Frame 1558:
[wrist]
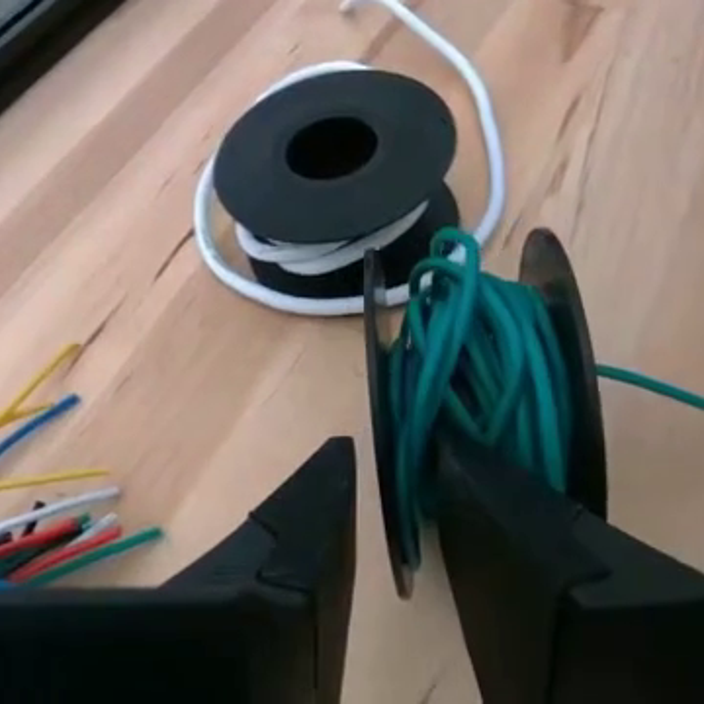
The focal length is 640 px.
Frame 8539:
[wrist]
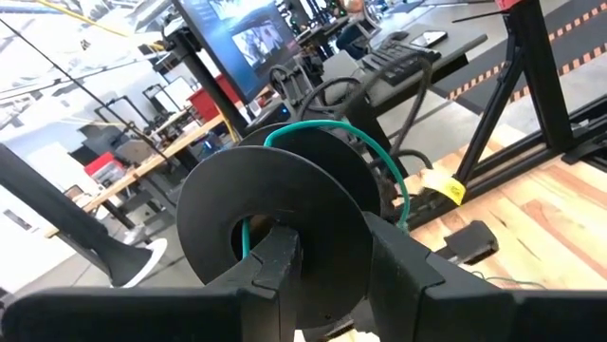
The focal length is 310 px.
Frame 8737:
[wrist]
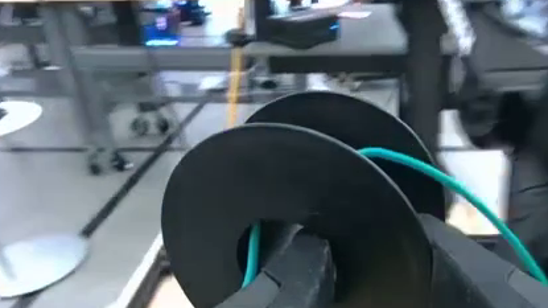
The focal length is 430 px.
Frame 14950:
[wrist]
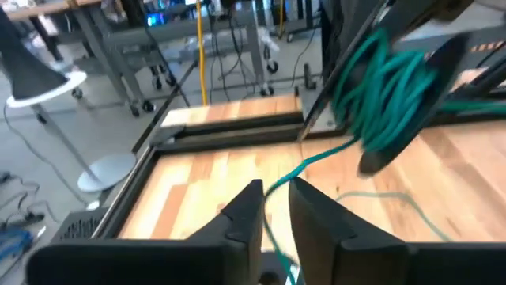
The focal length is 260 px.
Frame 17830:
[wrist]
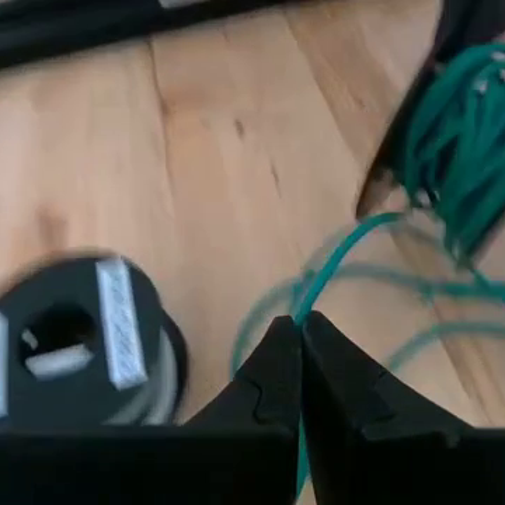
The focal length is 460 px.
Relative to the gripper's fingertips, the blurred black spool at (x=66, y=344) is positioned 7.3 cm to the left, 2.2 cm down and 3.3 cm forward.
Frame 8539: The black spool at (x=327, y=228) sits 2.3 cm from the gripper's fingertips.
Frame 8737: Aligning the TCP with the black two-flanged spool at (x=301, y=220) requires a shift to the left.
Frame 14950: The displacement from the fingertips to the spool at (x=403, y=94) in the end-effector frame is 5.4 cm to the right, 3.8 cm up and 1.5 cm forward.
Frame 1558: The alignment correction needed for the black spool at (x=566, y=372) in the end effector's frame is 2.8 cm to the right and 1.7 cm up.
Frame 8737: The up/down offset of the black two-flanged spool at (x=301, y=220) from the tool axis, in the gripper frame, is 1.4 cm up.
